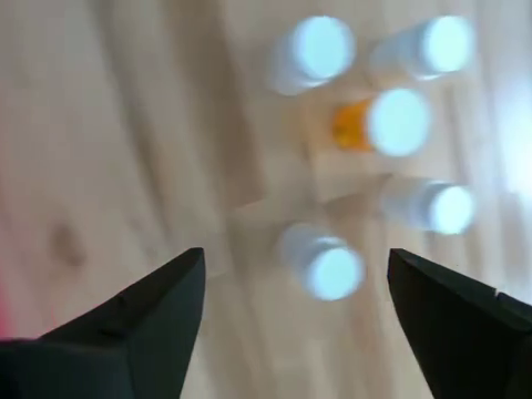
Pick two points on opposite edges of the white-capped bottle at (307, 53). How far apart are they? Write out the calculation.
True size: about 3.6 cm
Opposite edges: (295, 28), (323, 83)
Size in pixels = sqrt((323 - 295)^2 + (83 - 28)^2) = 62 px
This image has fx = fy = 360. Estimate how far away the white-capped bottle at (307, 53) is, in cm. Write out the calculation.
Depth = focal length * true size / size in pixels = 360 * 3.6 / 62 = 20.9 cm
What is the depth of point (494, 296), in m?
0.073
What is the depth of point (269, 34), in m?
0.270
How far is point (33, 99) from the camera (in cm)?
23.4
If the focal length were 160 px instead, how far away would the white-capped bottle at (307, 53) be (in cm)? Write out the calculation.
Depth = focal length * true size / size in pixels = 160 * 3.6 / 62 = 9.3 cm
